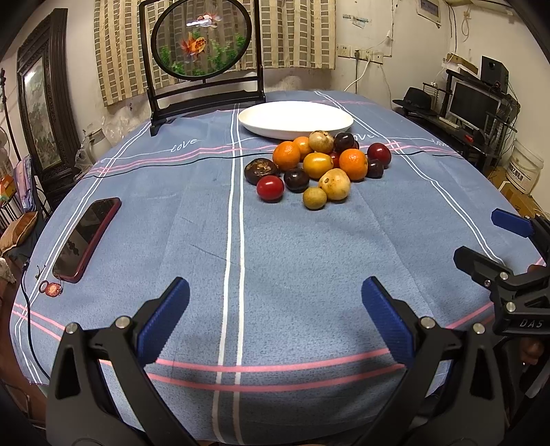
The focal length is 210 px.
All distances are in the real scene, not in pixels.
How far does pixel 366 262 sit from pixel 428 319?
0.393 feet

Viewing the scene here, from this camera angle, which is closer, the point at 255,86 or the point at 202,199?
the point at 202,199

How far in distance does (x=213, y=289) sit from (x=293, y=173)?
16.9cm

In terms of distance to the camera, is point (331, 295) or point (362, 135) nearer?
point (331, 295)

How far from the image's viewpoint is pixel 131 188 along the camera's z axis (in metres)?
0.295

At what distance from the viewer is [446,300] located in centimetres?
13.3

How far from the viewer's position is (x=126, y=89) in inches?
33.15

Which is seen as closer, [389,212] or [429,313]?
[429,313]

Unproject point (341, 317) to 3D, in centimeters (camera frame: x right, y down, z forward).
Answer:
(4.9, 7.4, 14.0)

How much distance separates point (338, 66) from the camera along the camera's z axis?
3.371ft

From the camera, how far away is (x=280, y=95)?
2.173ft

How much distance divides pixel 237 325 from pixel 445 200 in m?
0.317

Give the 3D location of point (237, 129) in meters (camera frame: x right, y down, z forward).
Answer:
(-0.083, -0.194, 0.433)

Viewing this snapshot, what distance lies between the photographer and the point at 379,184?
272 millimetres

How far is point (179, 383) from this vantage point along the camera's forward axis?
9.9cm

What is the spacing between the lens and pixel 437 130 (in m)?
0.894

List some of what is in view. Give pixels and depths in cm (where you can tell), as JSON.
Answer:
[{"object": "dark stand", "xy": [203, 62], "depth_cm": 46.7}, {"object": "red-cased phone", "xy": [86, 237]}, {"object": "empty white plate", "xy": [296, 118], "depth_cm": 47.6}]

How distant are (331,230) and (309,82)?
4.056ft
